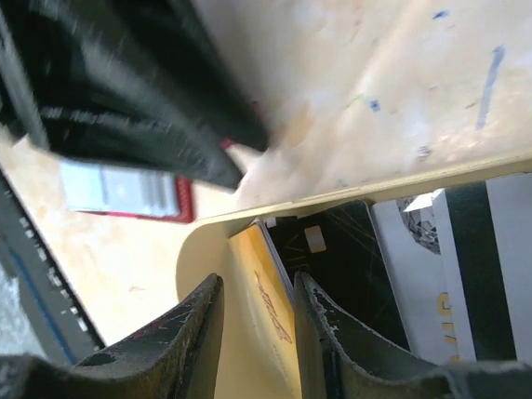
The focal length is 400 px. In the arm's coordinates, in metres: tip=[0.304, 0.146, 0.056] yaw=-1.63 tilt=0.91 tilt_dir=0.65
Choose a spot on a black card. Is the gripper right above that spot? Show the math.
Black card: pixel (325, 242)
Where the gripper would land: (277, 273)
Error right in the image: about 0.007 m
Error up in the image: about 0.010 m
Image right, in the arm's axes = (cos(yaw), sin(yaw)) = (cos(-1.63), sin(-1.63)) = (-0.059, -0.998)
Image up, in the arm's axes = (-sin(yaw), cos(yaw)) = (0.998, -0.059)
Move = error right * image right + error up * image up = 0.007 * (-0.059, -0.998) + 0.010 * (0.998, -0.059) = (0.010, -0.008) m
New position = tip + move = (0.304, 0.146) + (0.010, -0.008) = (0.314, 0.138) m
Distance to move = sqrt(0.010^2 + (-0.008)^2) = 0.013 m
Lined up (within 0.02 m)? 0.013 < 0.02, so yes
